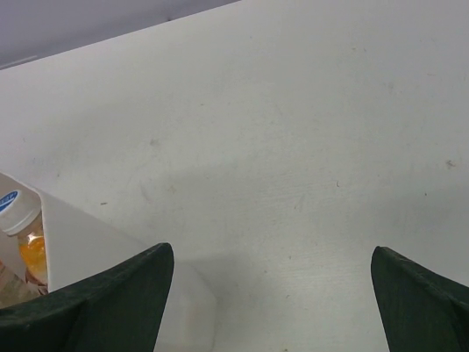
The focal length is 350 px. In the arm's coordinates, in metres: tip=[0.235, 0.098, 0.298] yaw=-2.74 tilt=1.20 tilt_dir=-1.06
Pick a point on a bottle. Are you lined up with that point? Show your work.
Bottle: at (20, 206)
Where the gripper would land, going straight down: (340, 299)
Offset right in the image ≈ -0.203 m
Offset up in the image ≈ 0.052 m
Image right, in the arm's axes = (cos(yaw), sin(yaw)) = (cos(-2.74), sin(-2.74)) = (-0.920, -0.391)
Image up, in the arm's axes = (-sin(yaw), cos(yaw)) = (0.391, -0.920)
Move = offset right × image right + offset up × image up = -0.203 × (-0.920, -0.391) + 0.052 × (0.391, -0.920) = (0.207, 0.032) m
Target = tip + move = (0.235, 0.098) + (0.207, 0.032) = (0.442, 0.130) m
Length of the move = √(0.207² + 0.032²) = 0.209 m
Lined up (within 0.02 m)? 0.209 ≥ 0.02, so no
